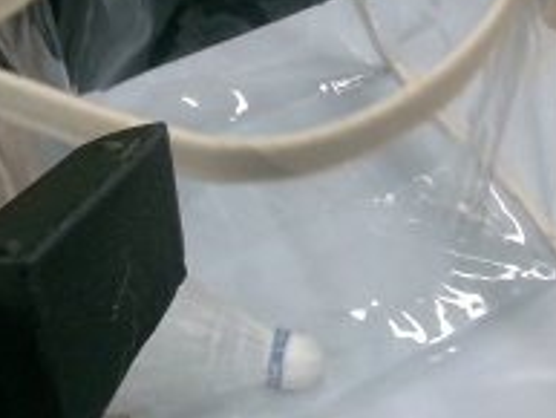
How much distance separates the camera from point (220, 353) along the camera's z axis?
0.324 meters

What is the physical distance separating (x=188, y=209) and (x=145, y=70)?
13.9cm

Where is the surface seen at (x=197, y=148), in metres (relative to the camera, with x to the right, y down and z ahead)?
(-0.013, -0.010, 0.106)

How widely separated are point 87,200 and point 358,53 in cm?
39.4

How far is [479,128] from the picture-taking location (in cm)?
37.5

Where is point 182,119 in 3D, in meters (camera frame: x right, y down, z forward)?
(-0.062, -0.061, 0.443)

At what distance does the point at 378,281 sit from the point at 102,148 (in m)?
0.250

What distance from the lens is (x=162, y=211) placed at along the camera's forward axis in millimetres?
95

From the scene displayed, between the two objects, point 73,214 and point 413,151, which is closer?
point 73,214

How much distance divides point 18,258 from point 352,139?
61 millimetres

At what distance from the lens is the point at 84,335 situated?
0.256 feet

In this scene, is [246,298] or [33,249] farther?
[246,298]

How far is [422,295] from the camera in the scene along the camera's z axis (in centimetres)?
31.5

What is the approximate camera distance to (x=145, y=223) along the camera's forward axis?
9.0 cm

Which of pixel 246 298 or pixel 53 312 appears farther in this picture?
pixel 246 298

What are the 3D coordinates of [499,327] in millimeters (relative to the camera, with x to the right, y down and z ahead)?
(107, 57, 292)

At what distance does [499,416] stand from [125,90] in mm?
342

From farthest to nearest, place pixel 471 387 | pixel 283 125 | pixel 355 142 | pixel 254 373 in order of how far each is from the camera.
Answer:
1. pixel 283 125
2. pixel 254 373
3. pixel 471 387
4. pixel 355 142

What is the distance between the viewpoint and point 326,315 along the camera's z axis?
32.3 cm

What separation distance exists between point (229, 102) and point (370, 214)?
0.145 meters

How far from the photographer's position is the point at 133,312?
88 mm

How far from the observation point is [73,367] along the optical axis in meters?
0.076

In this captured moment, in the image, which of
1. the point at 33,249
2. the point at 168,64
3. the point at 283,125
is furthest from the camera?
the point at 168,64
